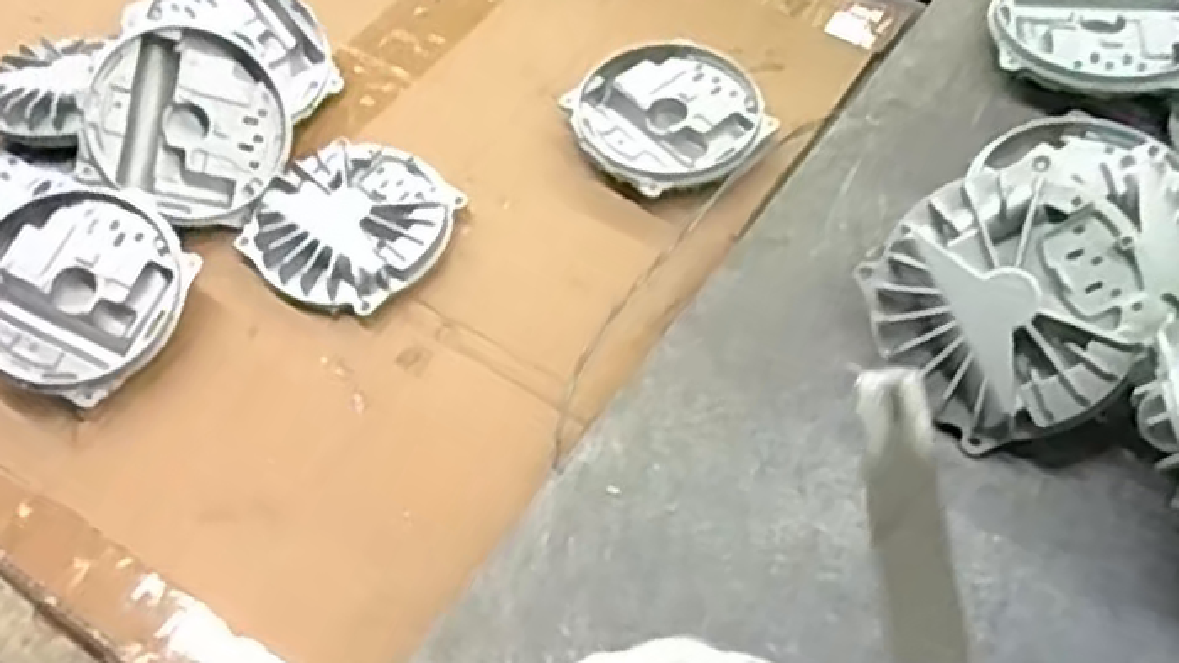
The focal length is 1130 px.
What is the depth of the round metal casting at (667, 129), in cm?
66.3
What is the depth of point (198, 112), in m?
0.620
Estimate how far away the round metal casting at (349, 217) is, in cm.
62.4
